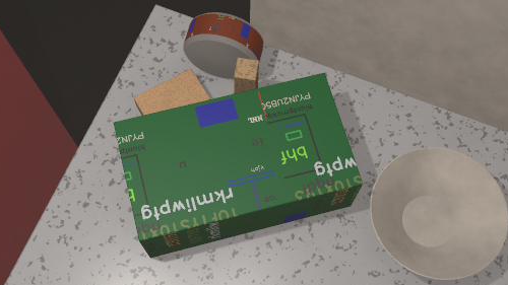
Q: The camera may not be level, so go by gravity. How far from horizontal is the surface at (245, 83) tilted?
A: 89°
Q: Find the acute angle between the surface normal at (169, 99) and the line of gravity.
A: 0°
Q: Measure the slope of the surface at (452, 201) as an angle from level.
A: 41°
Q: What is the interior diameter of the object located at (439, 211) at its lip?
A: 14 centimetres
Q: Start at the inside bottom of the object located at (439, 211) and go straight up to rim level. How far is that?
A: 4 centimetres
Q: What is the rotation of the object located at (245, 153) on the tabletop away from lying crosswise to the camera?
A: 15°
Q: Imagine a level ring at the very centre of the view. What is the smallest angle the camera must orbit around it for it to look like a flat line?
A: 67°
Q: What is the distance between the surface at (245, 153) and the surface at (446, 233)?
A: 23 centimetres
